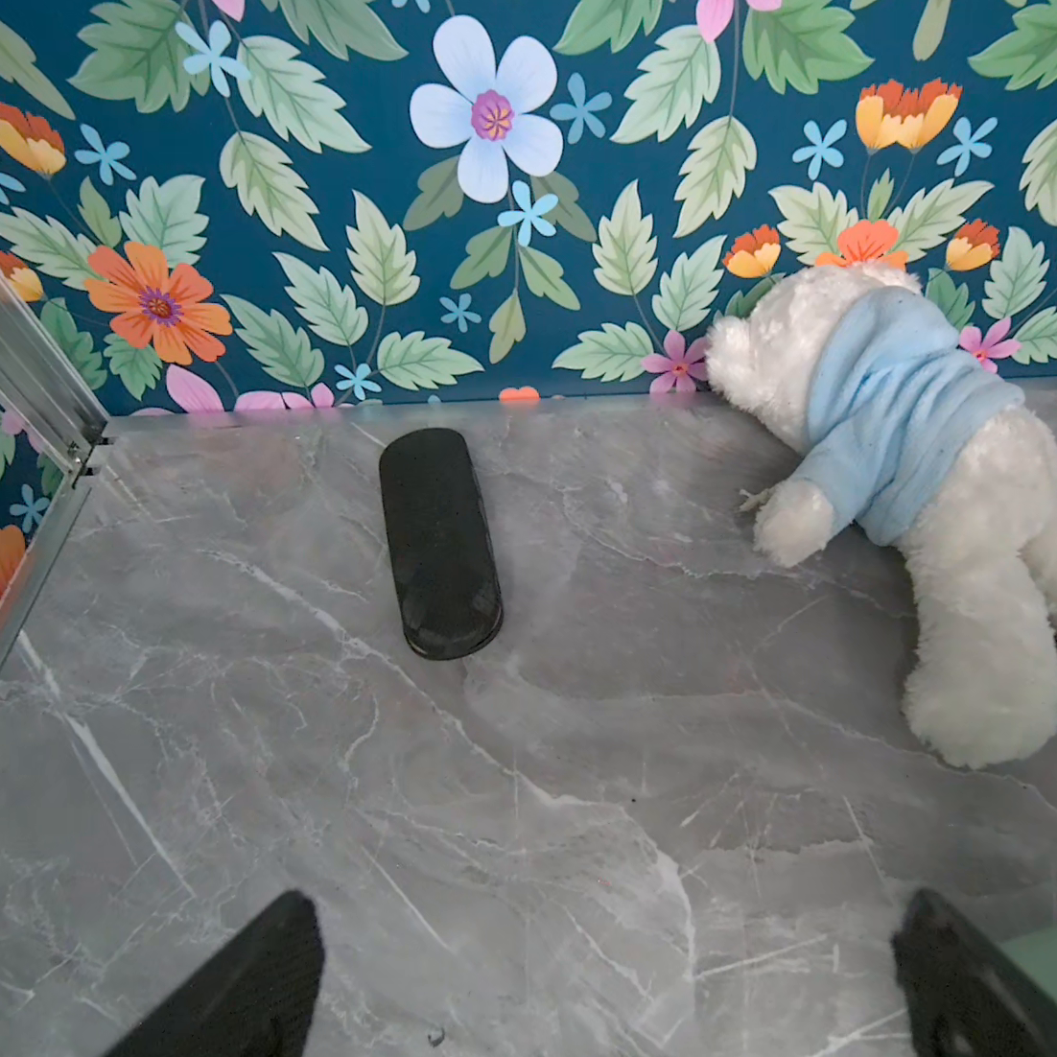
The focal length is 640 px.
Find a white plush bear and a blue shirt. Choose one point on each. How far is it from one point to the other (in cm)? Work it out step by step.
White plush bear: pixel (1024, 564), depth ≈ 37.0 cm
Blue shirt: pixel (903, 392), depth ≈ 35.4 cm
Difference in the image plane ≈ 11.8 cm
Depth difference = 37.0 − 35.4 = 1.6 cm
Distance = √(difference in the image plane² + depth difference²) = √(11.8² + 1.6²) = 11.9 cm
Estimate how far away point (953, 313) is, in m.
0.48
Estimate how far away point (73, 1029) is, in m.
0.28
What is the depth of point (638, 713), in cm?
36.3
